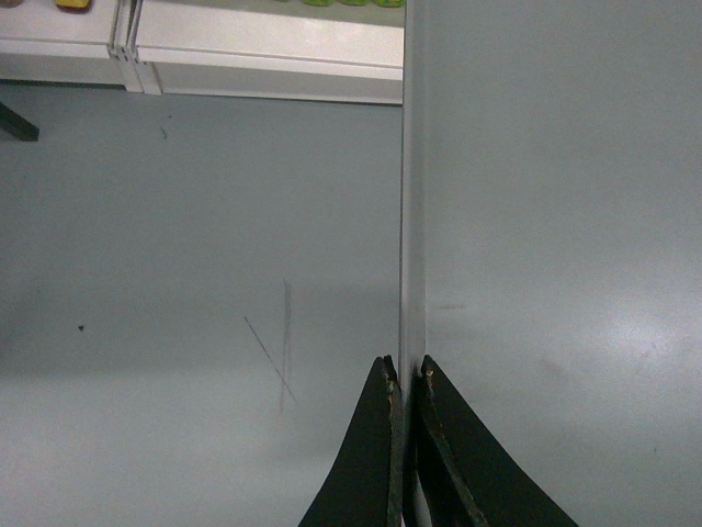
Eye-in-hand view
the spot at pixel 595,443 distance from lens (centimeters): 10.8
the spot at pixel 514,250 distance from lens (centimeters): 11.8
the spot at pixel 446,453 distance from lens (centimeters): 7.3
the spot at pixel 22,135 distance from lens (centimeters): 99.6
